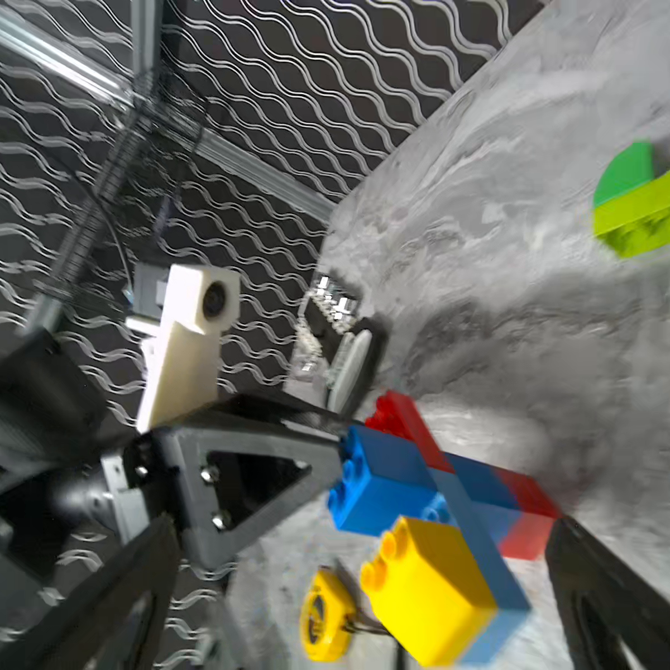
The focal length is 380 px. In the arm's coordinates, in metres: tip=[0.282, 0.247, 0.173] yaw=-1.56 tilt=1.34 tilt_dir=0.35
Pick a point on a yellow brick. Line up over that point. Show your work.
Yellow brick: at (426, 597)
Where the gripper would land: (667, 599)
Offset right in the image ~ -0.024 m
Offset up in the image ~ -0.006 m
Image right, in the arm's axes = (cos(yaw), sin(yaw)) = (cos(-1.56), sin(-1.56)) = (0.011, -1.000)
Image up, in the arm's axes = (-sin(yaw), cos(yaw)) = (1.000, 0.011)
Move = offset right * image right + offset up * image up = -0.024 * (0.011, -1.000) + (-0.006) * (1.000, 0.011) = (-0.006, 0.024) m
Goal = tip + move = (0.282, 0.247) + (-0.006, 0.024) = (0.276, 0.271) m
Length of the move = sqrt((-0.006)**2 + 0.024**2) = 0.025 m
Lined up already (within 0.02 m)? 0.025 >= 0.02, so no
